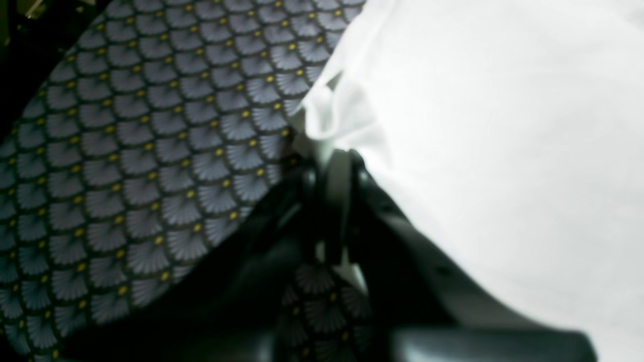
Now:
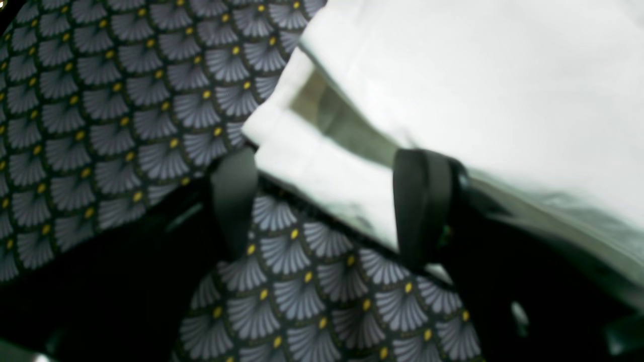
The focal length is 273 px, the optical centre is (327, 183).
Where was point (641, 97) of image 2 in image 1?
[625, 80]
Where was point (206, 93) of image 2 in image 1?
[269, 78]
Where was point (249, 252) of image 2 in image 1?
hidden
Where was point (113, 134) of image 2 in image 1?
[202, 107]
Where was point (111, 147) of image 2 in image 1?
[201, 116]
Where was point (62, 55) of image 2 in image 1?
[162, 50]
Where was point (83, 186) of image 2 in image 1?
[181, 143]
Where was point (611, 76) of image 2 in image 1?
[598, 64]
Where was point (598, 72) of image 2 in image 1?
[587, 60]
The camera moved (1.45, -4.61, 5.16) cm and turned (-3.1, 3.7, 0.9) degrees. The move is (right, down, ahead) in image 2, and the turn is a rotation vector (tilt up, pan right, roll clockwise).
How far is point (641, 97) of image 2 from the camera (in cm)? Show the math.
Same point in image 1: (625, 80)
Lens distortion: too large to triangulate
Depth by eye ≈ 20.6 cm
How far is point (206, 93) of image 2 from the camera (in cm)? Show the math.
Same point in image 1: (269, 78)
Lens distortion: small
Corrected for the turn = (269, 78) rotated by (3.1, -3.7, -0.9) degrees = (247, 60)
Parallax in x = 247 - 206 = 41 px
Pixels from centre = 247 - 327 = -80 px
Depth = (focal length × move right - pixels from centre × move ahead) / parallax = (273 × 1.45 - (-80) × 5.16) / 41 = (395.85 - (-412.8)) / 41 = 808.65 / 41 = 19.7 cm
